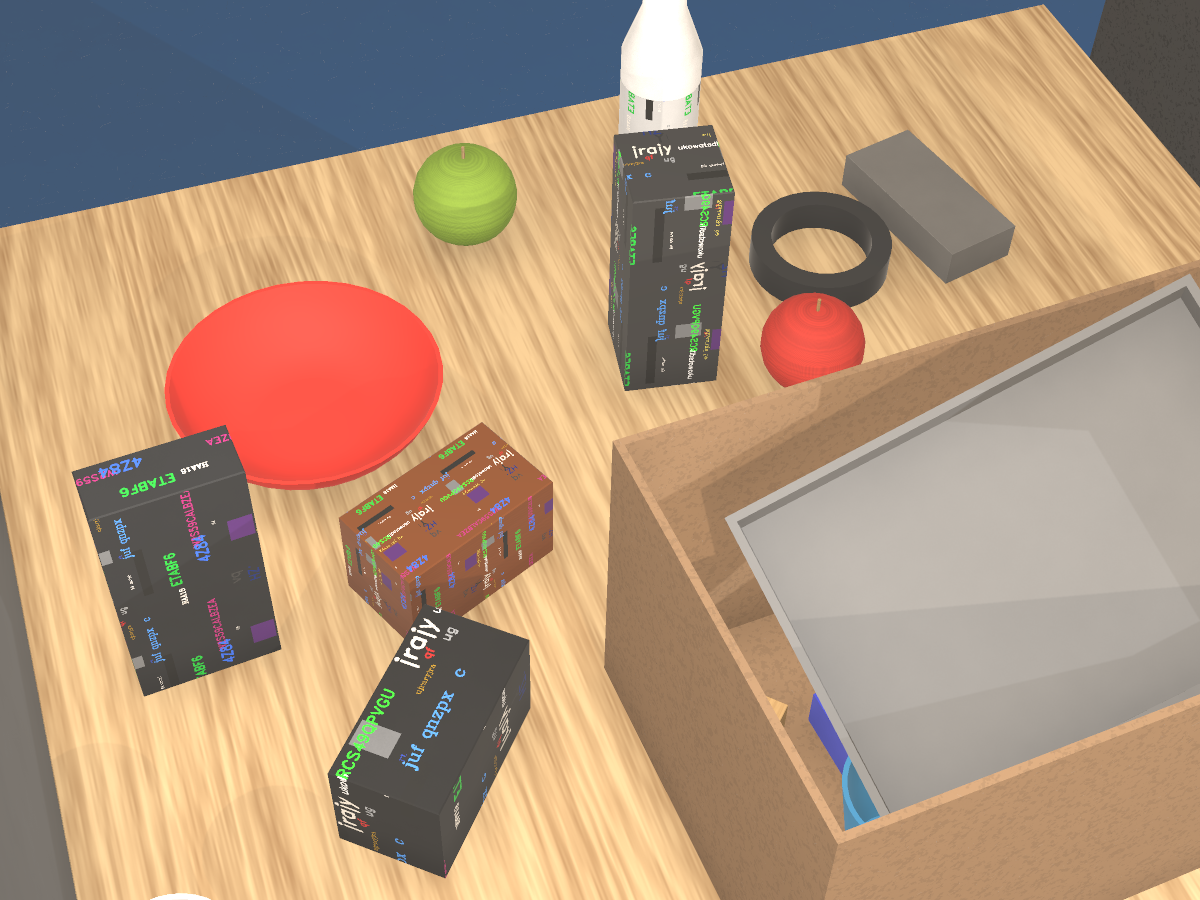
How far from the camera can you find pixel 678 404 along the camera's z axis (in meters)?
1.29

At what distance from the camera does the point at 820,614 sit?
3.282ft

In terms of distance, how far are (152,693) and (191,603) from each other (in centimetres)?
8.4

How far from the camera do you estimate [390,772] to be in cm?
100.4

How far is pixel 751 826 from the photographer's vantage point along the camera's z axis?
36.98 inches

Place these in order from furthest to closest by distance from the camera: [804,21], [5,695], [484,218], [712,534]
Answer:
[804,21]
[484,218]
[712,534]
[5,695]

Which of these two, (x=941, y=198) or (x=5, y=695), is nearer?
(x=5, y=695)

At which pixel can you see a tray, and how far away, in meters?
[1002,559], 0.988 meters

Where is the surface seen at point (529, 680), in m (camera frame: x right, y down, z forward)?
(-0.043, 0.140, 1.095)

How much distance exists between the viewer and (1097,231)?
55.62 inches

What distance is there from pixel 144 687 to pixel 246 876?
144 mm

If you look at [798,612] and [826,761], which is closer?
[798,612]

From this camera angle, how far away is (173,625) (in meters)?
1.08

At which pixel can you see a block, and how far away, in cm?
(928, 206), 138.2 cm

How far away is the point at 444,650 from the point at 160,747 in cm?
19.1

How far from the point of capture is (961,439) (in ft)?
3.30

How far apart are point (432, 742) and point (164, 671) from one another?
199 mm

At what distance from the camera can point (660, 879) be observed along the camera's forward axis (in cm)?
104.8

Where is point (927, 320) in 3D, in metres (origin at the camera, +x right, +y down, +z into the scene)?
(0.244, -0.096, 1.346)
